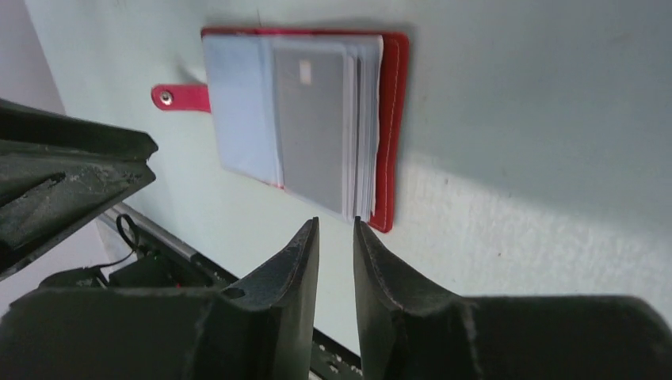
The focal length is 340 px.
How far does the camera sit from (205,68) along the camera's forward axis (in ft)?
0.77

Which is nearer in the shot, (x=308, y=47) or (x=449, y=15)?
(x=449, y=15)

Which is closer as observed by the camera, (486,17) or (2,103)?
(486,17)

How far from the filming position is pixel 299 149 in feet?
0.66

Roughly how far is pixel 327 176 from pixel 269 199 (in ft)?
0.29

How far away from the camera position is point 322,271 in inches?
10.03

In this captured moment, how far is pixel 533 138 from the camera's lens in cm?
13.5

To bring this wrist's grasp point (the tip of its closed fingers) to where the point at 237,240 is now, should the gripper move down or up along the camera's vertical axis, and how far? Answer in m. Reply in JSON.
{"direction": "down", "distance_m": 0.030}

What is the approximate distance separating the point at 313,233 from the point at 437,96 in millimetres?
84

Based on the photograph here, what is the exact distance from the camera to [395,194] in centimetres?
18.7

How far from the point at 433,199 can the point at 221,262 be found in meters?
0.27

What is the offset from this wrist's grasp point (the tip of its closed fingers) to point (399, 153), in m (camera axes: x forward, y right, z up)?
(0.027, 0.033, 0.035)

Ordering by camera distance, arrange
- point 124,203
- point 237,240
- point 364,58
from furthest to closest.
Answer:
point 124,203 → point 237,240 → point 364,58

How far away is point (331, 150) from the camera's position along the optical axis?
0.18 metres

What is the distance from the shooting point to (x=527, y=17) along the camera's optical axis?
122 mm

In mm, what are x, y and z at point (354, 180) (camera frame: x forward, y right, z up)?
(182, 8, 5)

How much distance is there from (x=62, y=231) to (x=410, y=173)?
16.9 cm

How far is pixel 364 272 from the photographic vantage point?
0.10 m

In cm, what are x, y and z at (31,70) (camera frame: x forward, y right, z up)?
(51.1, -46.5, 18.0)

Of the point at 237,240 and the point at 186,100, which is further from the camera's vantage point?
the point at 237,240

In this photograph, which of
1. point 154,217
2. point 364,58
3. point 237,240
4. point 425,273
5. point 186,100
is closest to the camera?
point 364,58

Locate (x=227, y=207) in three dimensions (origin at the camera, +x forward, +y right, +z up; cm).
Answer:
(31.0, -10.1, -1.6)

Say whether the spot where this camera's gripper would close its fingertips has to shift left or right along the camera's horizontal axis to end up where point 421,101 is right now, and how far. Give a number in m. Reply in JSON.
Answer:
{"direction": "right", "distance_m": 0.040}

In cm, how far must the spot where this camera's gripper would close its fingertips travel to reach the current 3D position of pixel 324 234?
8.9

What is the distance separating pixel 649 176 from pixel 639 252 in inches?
1.19

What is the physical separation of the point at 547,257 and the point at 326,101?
12.5 centimetres

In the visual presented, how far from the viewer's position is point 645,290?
129 millimetres
